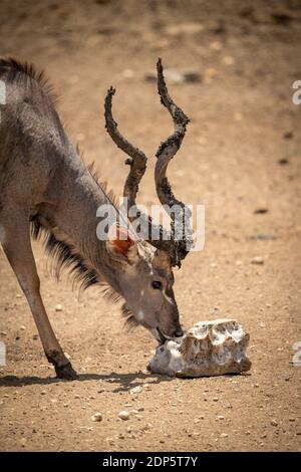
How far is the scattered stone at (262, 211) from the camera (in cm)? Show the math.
Opposite edges: (253, 211), (268, 211)
Physical size ≈ 21.5 cm
Size in pixels = 268 - 253 = 15 px
Focal length ≈ 880 px
Distance from the camera = focal length * physical size / size in pixels = 880 * 21.5 / 15 = 1261.3 cm
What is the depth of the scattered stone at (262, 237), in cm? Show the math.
Opposite edges: (247, 237), (276, 237)
Physical size ≈ 39.5 cm
Size in pixels = 276 - 247 = 29 px
Distance from the camera = focal length * physical size / size in pixels = 880 * 39.5 / 29 = 1198.6 cm
